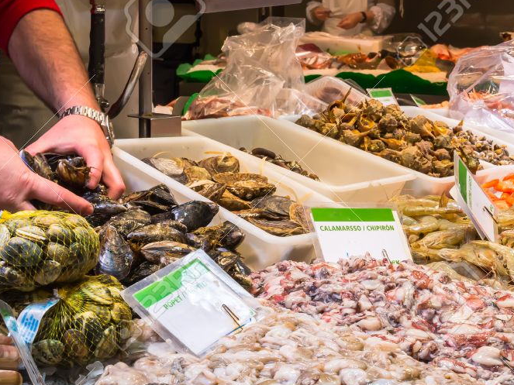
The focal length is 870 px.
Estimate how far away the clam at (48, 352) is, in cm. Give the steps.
Endpoints: (31, 351), (64, 351)
Physical size ≈ 6.5 cm
Apparent size = 64 − 31 = 33 px
Depth = focal length × physical size ÷ apparent size = 870 × 6.5 ÷ 33 = 171.4 cm
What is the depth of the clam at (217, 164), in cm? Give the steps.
Endpoints: (199, 164), (239, 161)
Physical size ≈ 14.1 cm
Apparent size = √((239 − 199)² + (164 − 161)²) = 40 px
Depth = focal length × physical size ÷ apparent size = 870 × 14.1 ÷ 40 = 306.7 cm
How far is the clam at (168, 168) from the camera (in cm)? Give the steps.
Endpoints: (144, 158), (187, 181)
Physical size ≈ 16.7 cm
Apparent size = √((187 − 144)² + (181 − 158)²) = 49 px
Depth = focal length × physical size ÷ apparent size = 870 × 16.7 ÷ 49 = 296.5 cm
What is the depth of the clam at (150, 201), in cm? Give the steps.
Endpoints: (126, 203), (169, 191)
Physical size ≈ 13.1 cm
Apparent size = √((169 − 126)² + (203 − 191)²) = 45 px
Depth = focal length × physical size ÷ apparent size = 870 × 13.1 ÷ 45 = 253.3 cm
